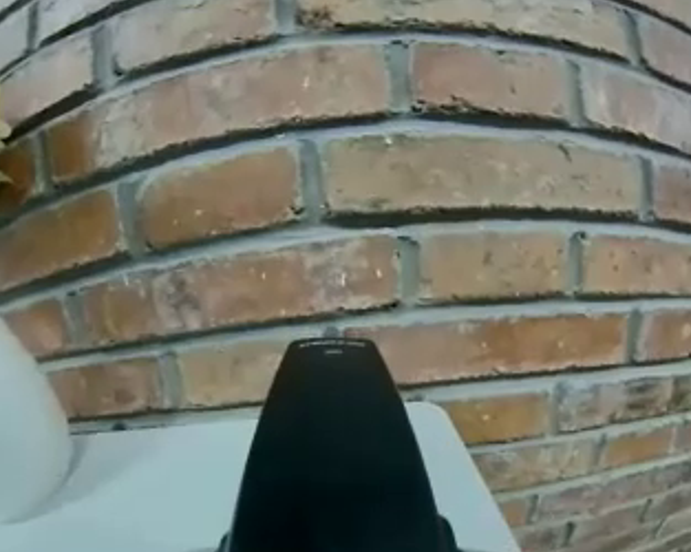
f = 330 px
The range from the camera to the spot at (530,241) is 20.9cm.
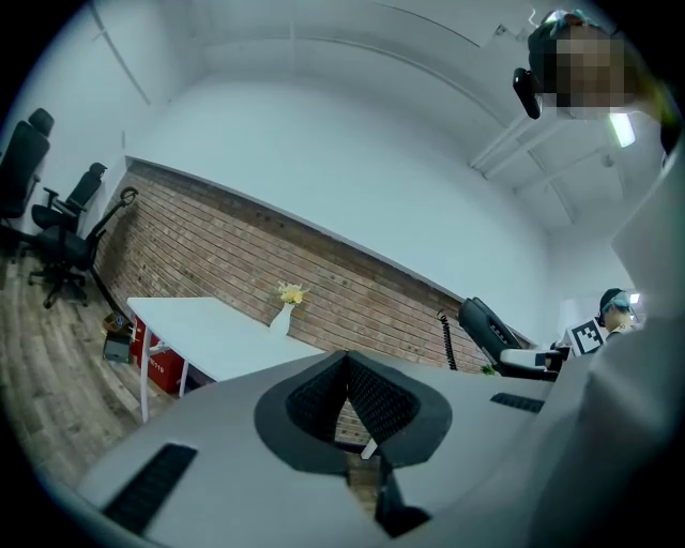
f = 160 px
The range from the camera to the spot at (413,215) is 98.3cm.
